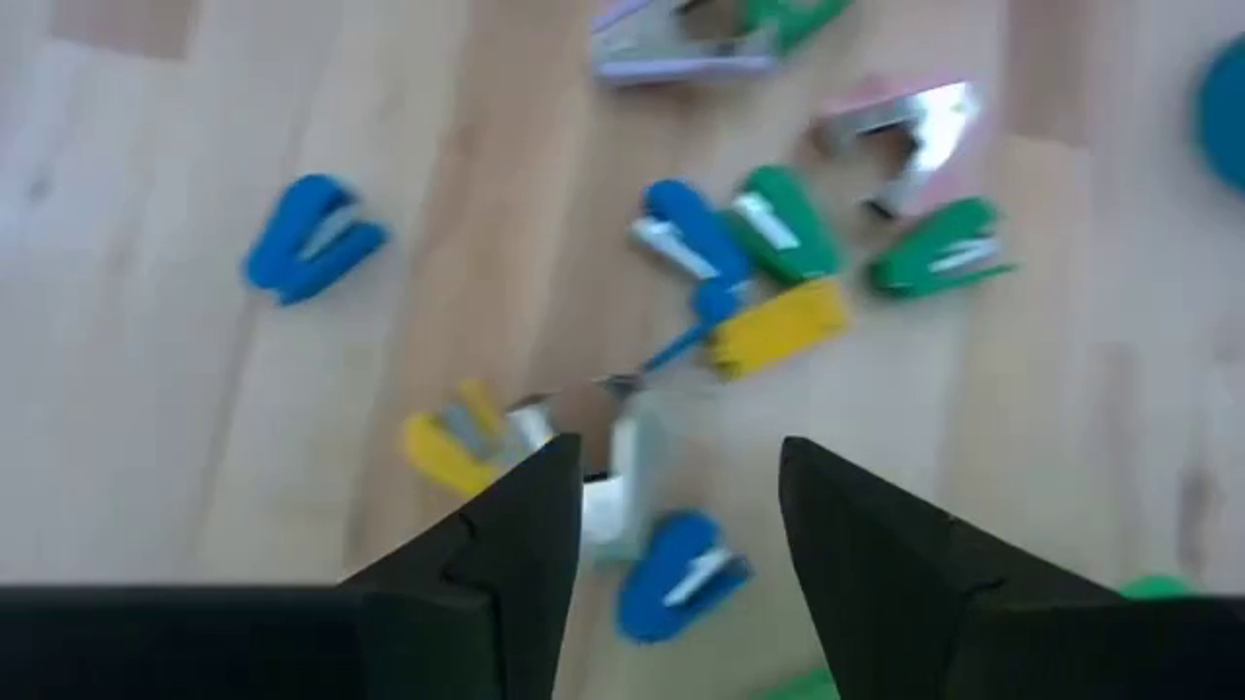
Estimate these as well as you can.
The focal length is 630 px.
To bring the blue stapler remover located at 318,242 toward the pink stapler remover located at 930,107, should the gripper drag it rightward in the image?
yes
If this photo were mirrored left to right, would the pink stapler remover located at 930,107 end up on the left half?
yes
